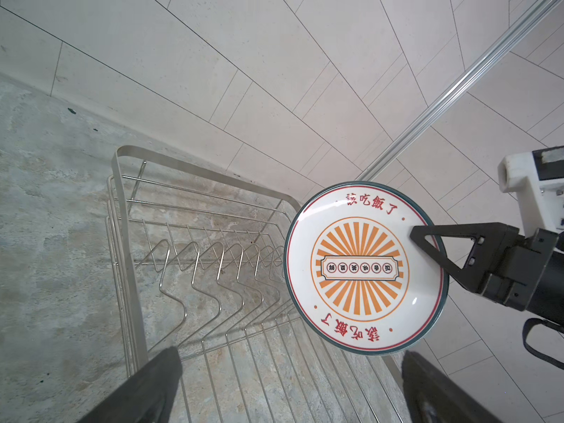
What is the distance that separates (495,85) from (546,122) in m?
0.160

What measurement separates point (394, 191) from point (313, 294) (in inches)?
6.28

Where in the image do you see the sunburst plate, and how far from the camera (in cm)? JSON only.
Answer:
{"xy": [362, 267], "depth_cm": 27.9}

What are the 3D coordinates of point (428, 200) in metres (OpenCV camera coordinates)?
(0.457, -0.030, 0.716)

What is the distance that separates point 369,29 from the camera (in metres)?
0.505

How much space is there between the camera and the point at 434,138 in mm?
735

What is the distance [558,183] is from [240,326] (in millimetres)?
380

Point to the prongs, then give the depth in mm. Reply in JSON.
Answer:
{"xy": [194, 272], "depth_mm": 320}

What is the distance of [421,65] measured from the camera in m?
0.609

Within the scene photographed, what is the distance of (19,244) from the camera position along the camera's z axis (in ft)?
0.745

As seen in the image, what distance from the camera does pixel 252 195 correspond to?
566 mm

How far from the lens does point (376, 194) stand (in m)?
0.300

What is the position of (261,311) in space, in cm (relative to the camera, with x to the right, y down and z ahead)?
(-3.2, 14.5, 35.9)

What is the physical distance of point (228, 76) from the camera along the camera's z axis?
488mm

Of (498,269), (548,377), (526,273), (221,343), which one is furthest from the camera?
(548,377)

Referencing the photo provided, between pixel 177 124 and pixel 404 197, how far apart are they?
459mm

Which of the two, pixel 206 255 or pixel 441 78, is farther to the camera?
pixel 441 78

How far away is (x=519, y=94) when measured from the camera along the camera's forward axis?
61.1 centimetres

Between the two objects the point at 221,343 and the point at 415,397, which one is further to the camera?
the point at 221,343
